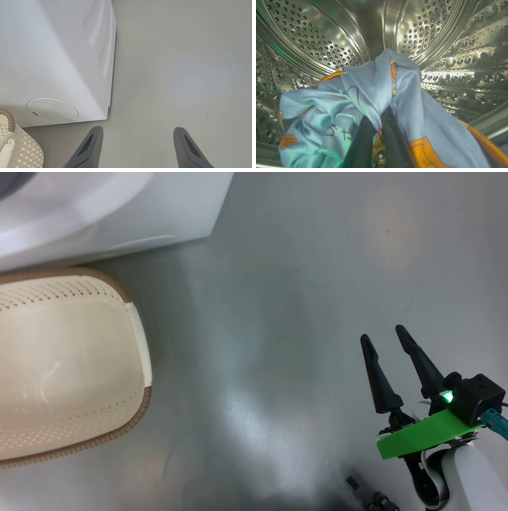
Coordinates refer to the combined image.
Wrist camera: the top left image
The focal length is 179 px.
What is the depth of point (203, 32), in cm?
55.7
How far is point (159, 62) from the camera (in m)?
0.526
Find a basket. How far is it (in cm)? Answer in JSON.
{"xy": [20, 146], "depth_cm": 33.0}
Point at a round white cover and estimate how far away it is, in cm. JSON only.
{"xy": [52, 110], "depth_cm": 39.1}
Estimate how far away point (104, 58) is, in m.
0.451
